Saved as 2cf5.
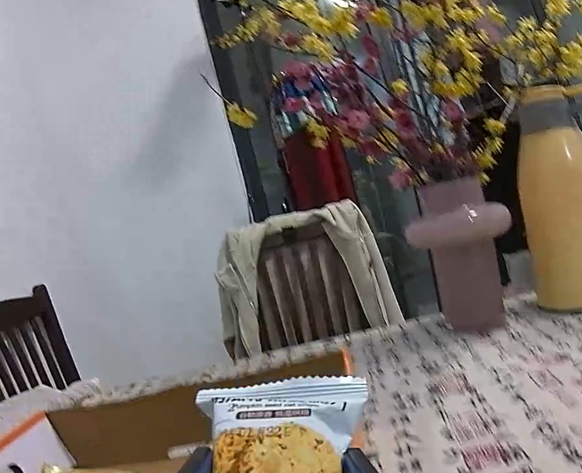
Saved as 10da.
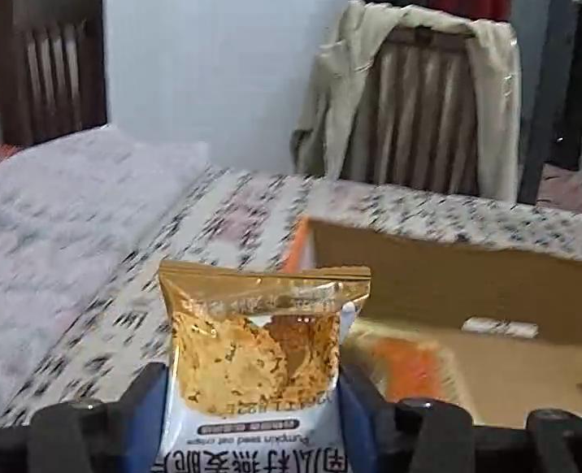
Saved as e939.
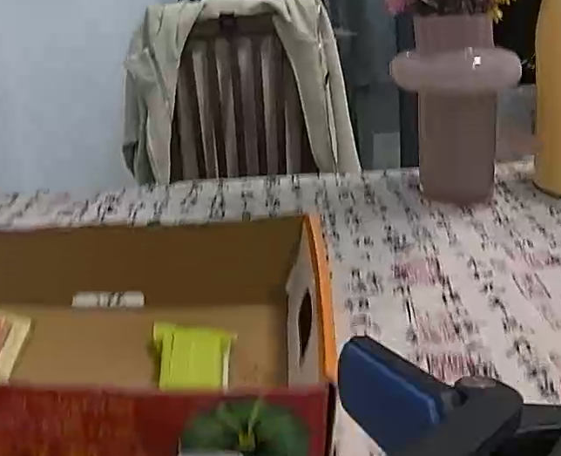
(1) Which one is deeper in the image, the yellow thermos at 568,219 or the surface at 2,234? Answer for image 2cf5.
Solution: The surface at 2,234.
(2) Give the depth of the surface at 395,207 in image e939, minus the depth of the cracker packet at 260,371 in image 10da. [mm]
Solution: 551 millimeters.
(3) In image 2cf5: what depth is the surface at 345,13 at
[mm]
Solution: 414 millimeters.
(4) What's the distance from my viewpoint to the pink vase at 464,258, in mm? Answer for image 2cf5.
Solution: 614 millimeters.
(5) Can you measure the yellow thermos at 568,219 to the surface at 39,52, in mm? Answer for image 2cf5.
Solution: 1860 millimeters.
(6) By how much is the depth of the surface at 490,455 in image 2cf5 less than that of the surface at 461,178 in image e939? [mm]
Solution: 395 millimeters.
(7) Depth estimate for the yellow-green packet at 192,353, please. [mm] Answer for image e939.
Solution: 386 millimeters.
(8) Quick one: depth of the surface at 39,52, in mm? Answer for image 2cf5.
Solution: 1649 millimeters.
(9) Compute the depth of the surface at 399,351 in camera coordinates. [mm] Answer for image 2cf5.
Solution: 606 millimeters.
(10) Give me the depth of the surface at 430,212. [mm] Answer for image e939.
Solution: 676 millimeters.
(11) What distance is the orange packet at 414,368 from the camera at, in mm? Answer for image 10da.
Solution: 352 millimeters.
